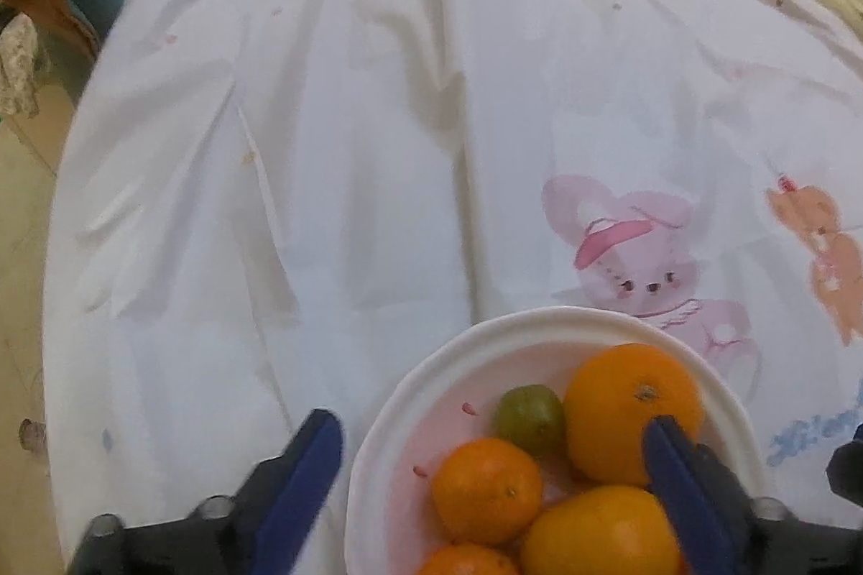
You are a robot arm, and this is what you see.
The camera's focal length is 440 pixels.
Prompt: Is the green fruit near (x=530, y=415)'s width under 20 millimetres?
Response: no

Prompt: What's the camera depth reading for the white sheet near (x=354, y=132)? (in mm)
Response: 242

